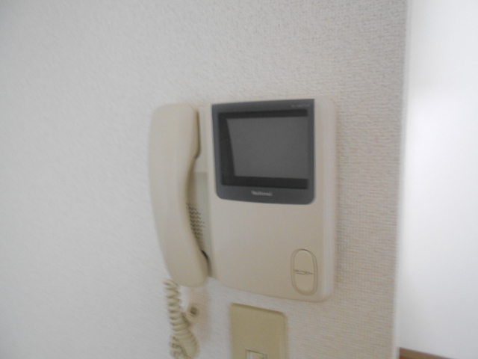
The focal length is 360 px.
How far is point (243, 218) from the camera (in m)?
0.325
